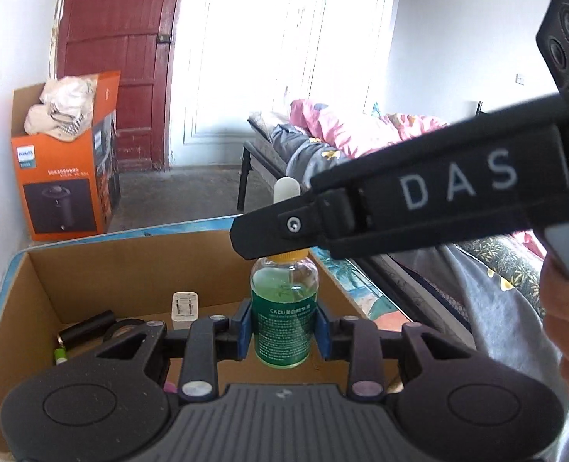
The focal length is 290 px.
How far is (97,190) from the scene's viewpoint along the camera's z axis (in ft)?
3.40

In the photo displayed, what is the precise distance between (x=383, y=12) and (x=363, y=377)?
2.66 meters

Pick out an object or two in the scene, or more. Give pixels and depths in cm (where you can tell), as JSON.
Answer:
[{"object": "open cardboard box", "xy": [133, 267], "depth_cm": 27.8}, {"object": "glass dropper bottle", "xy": [284, 314]}, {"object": "bed", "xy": [338, 137], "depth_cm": 86.7}, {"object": "black cylinder", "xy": [87, 327], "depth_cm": 25.2}, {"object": "white charger plug", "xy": [185, 307], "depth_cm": 27.7}]

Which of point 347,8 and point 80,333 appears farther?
point 347,8

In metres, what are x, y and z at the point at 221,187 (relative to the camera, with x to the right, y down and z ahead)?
(-0.396, -0.276, 1.776)

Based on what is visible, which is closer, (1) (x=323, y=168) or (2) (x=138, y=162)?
(1) (x=323, y=168)

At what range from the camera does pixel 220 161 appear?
6.625 feet

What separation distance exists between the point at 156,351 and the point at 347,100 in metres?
2.42

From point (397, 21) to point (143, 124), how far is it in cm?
272.8

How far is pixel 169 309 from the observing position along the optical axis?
0.32m

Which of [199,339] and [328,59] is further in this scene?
[328,59]

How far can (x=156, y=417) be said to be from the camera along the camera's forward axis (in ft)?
0.15

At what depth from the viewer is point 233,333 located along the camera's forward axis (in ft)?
0.34

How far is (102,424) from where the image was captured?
0.04 metres

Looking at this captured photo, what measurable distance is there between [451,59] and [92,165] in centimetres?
285.2

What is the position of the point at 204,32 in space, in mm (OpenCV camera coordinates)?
(-508, -1278, 1479)

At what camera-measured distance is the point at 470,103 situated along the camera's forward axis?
1.97 m

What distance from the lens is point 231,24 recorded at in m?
1.51
